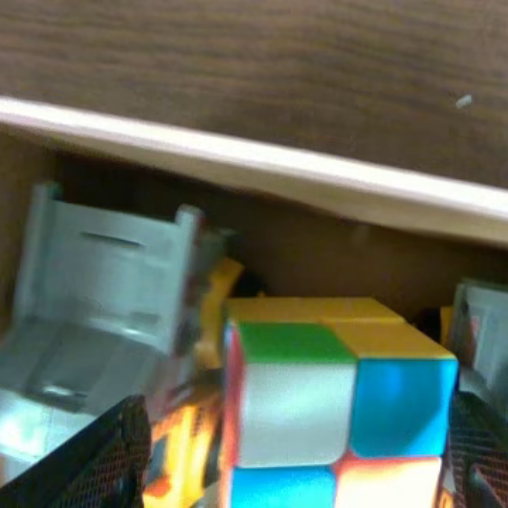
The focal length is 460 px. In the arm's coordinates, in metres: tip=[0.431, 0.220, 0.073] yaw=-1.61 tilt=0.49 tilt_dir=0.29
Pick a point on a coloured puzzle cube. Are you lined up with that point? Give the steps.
Coloured puzzle cube: pixel (339, 378)
Spot straight below the gripper: (286, 418)
Offset right in the image ≈ 0.012 m
Offset up in the image ≈ 0.008 m
Image right, in the arm's axes = (cos(yaw), sin(yaw)) = (cos(-1.61), sin(-1.61)) = (-0.039, -0.999)
Image up, in the arm's axes = (-sin(yaw), cos(yaw)) = (0.999, -0.039)
Move = offset right × image right + offset up × image up = 0.012 × (-0.039, -0.999) + 0.008 × (0.999, -0.039) = (0.008, -0.012) m
New position = tip + move = (0.431, 0.220) + (0.008, -0.012) = (0.439, 0.208) m
Length of the move = √(0.008² + (-0.012)²) = 0.014 m
Lined up (within 0.02 m)? 0.014 < 0.02, so yes
